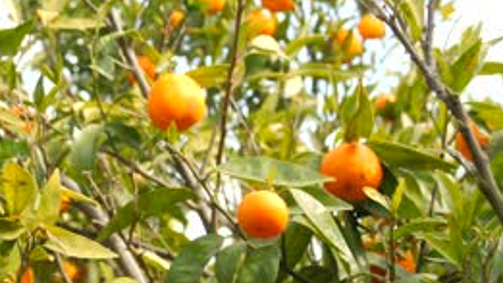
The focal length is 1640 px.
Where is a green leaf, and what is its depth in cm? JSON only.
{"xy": [272, 172], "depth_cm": 146.1}
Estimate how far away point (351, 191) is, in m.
1.498
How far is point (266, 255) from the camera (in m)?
1.466
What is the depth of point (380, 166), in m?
1.530
